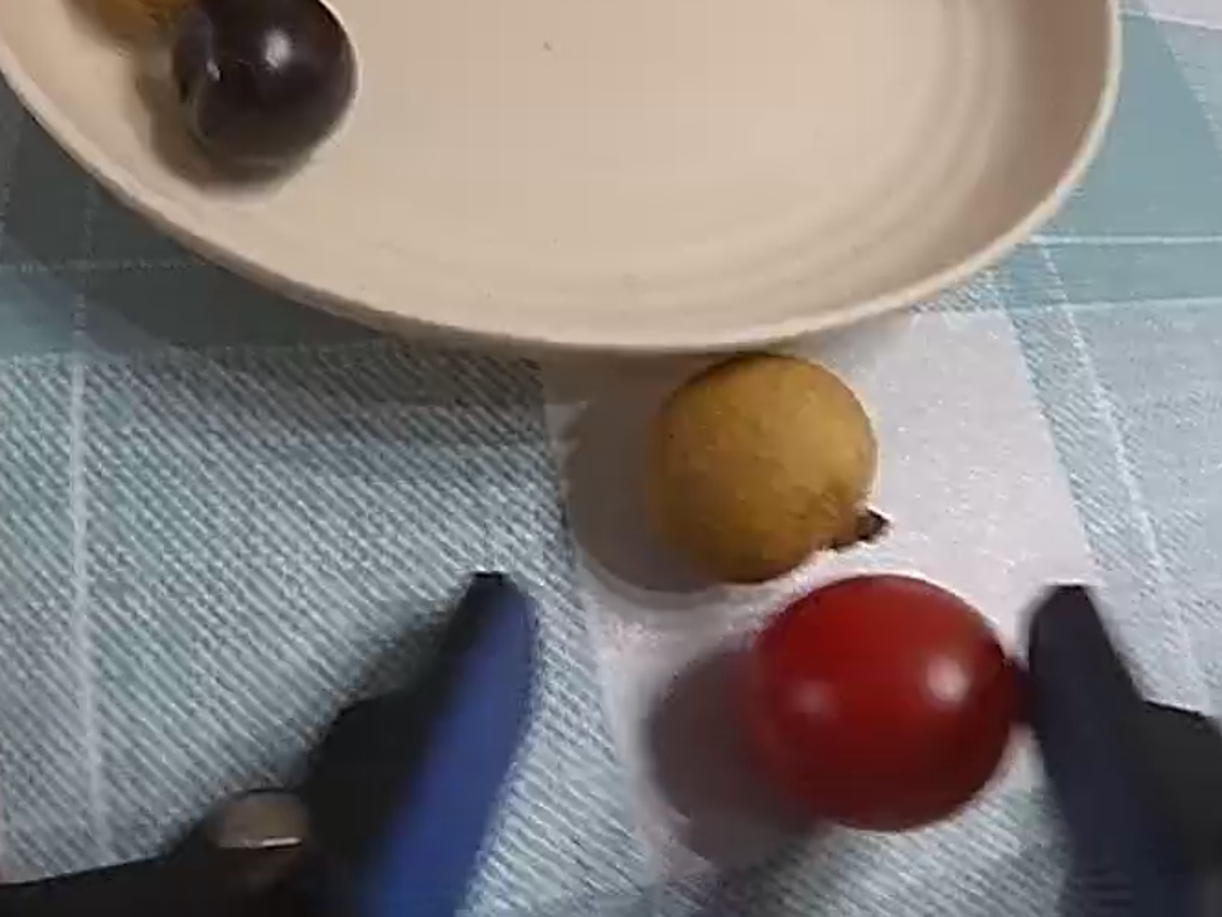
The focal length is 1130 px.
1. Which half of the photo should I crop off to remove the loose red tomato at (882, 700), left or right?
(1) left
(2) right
(2)
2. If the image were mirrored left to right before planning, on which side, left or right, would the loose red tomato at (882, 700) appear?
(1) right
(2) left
(2)
